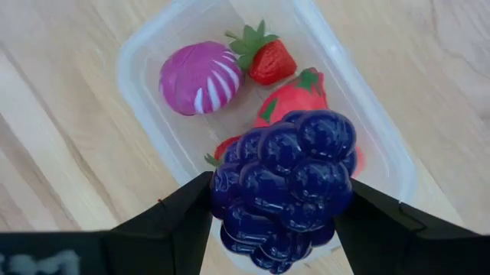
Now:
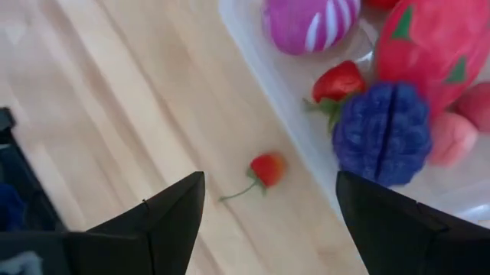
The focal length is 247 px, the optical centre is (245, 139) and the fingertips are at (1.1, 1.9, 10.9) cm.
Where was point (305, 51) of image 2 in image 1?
[196, 113]
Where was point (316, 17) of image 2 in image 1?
[200, 89]
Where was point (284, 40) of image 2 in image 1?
[176, 103]
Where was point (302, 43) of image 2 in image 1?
[192, 107]
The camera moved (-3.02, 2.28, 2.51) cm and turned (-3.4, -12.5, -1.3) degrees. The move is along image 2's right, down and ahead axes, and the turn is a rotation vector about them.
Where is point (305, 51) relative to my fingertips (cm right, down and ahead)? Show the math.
Match in image 1: (196, 113)
Lens distortion: small
Corrected for the turn = (196, 113) rotated by (3.4, 12.5, 1.3) degrees = (251, 98)
Parallax in x = 251 - 305 = -54 px
Pixels from centre = 251 - 245 = 6 px
Depth = (focal length · move right - pixels from centre · move ahead) / parallax = (247 · (-3.02) - 6 · 2.51) / (-54) = (-745.94 - 15.06) / (-54) = -761 / (-54) = 14.1 cm
Right of the camera = (x - centre x) · depth / focal length = (305 - 245) · 14.1 / 247 = 3.4 cm
Down from the camera = (y - centre y) · depth / focal length = (51 - 139) · 14.1 / 247 = -5.0 cm
Offset = (right, down, depth) - fingertips = (3.4, -5.0, 14.1) - (1.1, 1.9, 10.9) = (2.3, -6.9, 3.2) cm
Between the fingers? no
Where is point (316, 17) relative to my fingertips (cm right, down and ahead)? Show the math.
Match in image 1: (200, 89)
Lens distortion: small
Corrected for the turn = (200, 89) rotated by (3.4, 12.5, 1.3) degrees = (255, 74)
Parallax in x = 255 - 316 = -61 px
Pixels from centre = 255 - 245 = 10 px
Depth = (focal length · move right - pixels from centre · move ahead) / parallax = (247 · (-3.02) - 10 · 2.51) / (-61) = (-745.94 - 25.1) / (-61) = -771.04 / (-61) = 12.6 cm
Right of the camera = (x - centre x) · depth / focal length = (316 - 245) · 12.6 / 247 = 3.6 cm
Down from the camera = (y - centre y) · depth / focal length = (17 - 139) · 12.6 / 247 = -6.2 cm
Offset = (right, down, depth) - fingertips = (3.6, -6.2, 12.6) - (1.1, 1.9, 10.9) = (2.5, -8.1, 1.7) cm
Between the fingers? no
